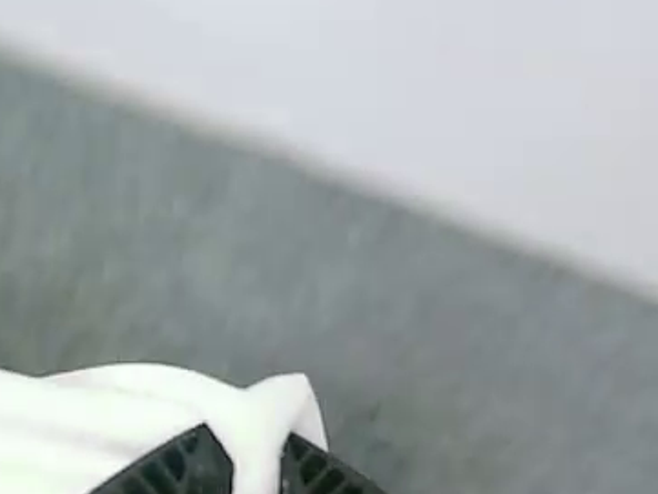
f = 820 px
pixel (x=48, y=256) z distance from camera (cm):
42.5
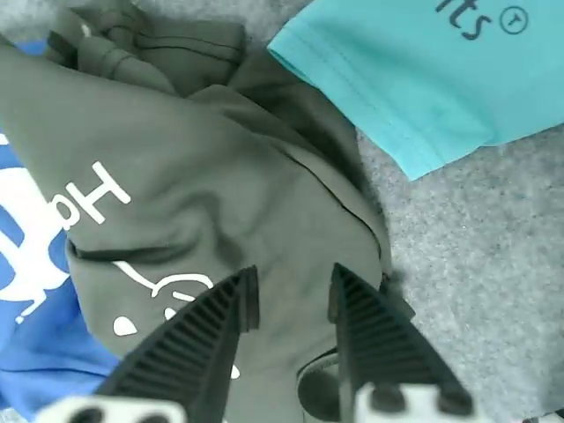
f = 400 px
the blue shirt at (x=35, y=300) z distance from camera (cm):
17.7
